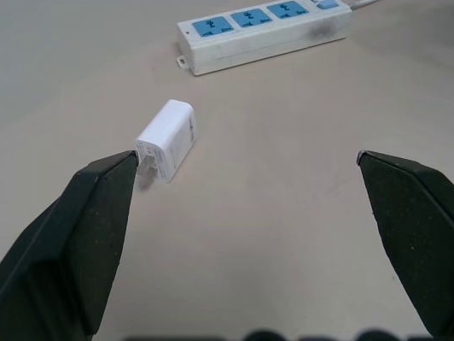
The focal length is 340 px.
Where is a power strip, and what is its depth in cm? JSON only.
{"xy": [216, 42], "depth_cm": 30.2}
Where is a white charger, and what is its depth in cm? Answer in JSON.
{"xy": [168, 138], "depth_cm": 22.3}
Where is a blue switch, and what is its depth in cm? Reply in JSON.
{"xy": [328, 3], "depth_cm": 33.3}
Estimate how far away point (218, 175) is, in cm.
24.1
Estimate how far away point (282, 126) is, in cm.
27.1
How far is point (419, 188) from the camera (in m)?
0.073
